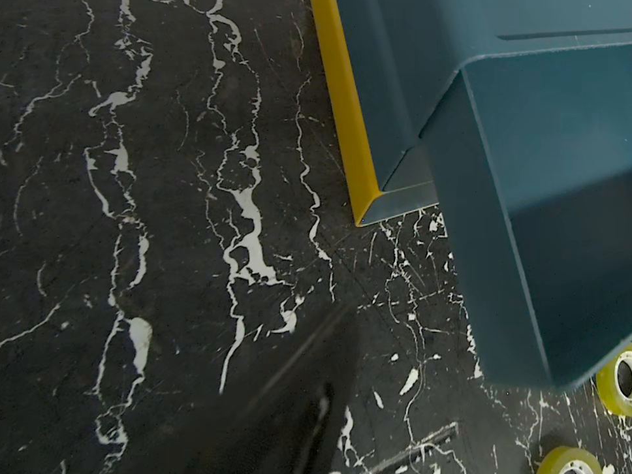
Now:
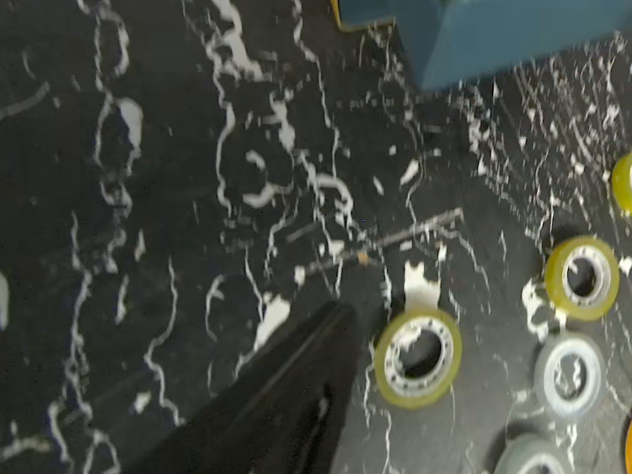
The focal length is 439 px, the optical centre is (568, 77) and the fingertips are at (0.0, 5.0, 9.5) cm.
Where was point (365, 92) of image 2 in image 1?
[372, 293]
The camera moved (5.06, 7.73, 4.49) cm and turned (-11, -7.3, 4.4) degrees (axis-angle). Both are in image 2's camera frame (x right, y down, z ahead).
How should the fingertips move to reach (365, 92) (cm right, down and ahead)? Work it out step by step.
Match in image 1: (372, 293)
Lens distortion: small, but non-square pixels can throw off triangulation
Depth by eye ~ 29.5 cm
Right of the camera = (x - centre x) * depth / focal length = (365 - 568) * 29.5 / 439 = -13.6 cm
Down from the camera = (y - centre y) * depth / focal length = (92 - 77) * 29.5 / 439 = 1.0 cm
From the fingertips = (right, down, depth) - fingertips = (-13.6, 1.0, 29.5) - (0.0, 5.0, 9.5) = (-13.6, -4.0, 20.0) cm
If I closed now, would that point be between the fingertips? no
